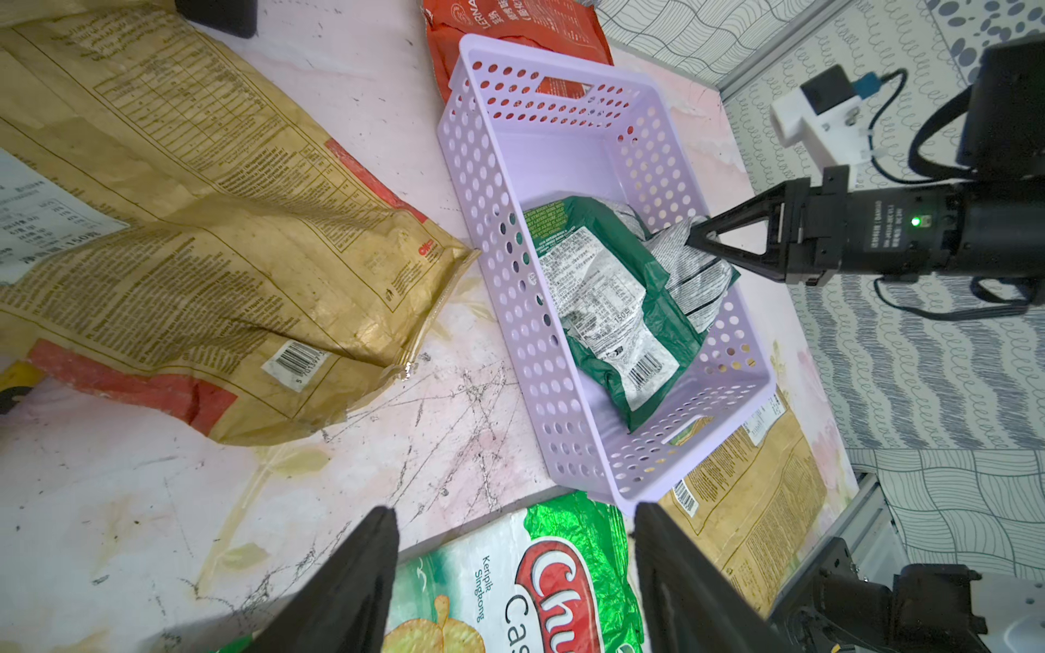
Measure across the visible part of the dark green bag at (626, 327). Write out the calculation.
Actual size ~ 20.5 cm
Edges: (555, 202), (665, 395)
Apparent size = sqrt((665 - 555)**2 + (395 - 202)**2) = 222 px
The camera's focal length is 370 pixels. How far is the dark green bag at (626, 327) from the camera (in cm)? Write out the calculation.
Distance = focal length * actual size / apparent size = 370 * 20.5 / 222 = 34.2 cm
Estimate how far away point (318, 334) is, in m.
0.224
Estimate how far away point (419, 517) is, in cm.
24.8
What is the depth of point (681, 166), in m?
0.409
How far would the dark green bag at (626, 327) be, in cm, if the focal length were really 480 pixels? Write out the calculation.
Distance = focal length * actual size / apparent size = 480 * 20.5 / 222 = 44.3 cm
